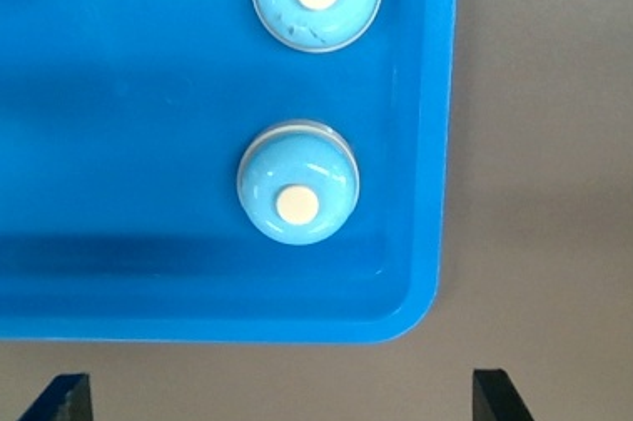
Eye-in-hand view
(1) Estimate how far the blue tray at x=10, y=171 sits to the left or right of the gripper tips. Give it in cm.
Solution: 16 cm left
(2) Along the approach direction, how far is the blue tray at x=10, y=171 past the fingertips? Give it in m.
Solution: 0.19 m
